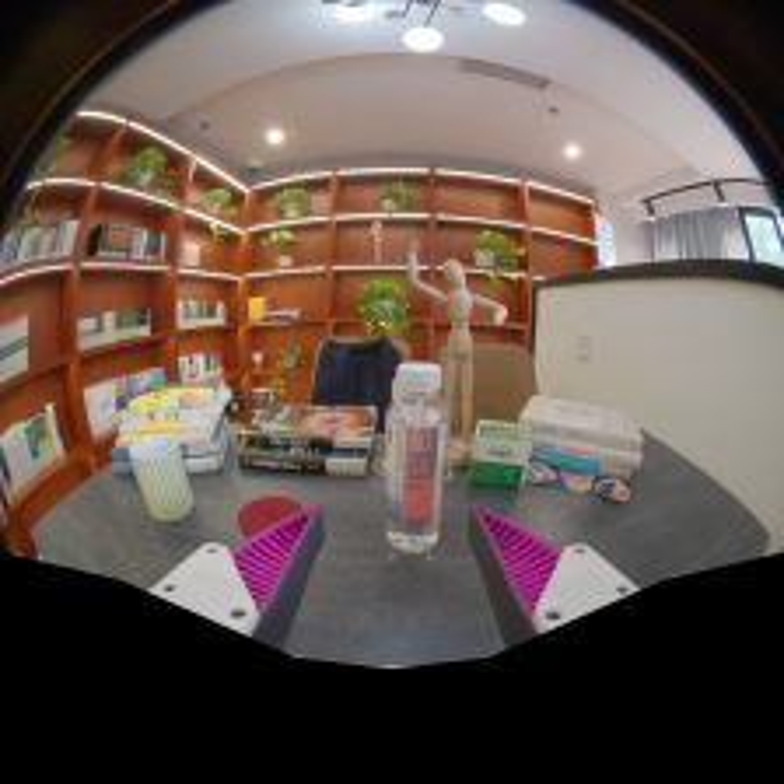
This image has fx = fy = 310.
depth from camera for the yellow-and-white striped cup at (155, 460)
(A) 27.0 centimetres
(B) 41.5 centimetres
(A)
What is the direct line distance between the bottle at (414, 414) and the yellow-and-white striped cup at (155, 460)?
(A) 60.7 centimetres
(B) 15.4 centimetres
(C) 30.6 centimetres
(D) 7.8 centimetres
(C)
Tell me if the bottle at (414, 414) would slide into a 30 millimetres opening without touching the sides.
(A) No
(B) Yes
(A)
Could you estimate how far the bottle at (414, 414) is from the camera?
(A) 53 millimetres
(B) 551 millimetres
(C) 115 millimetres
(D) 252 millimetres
(D)
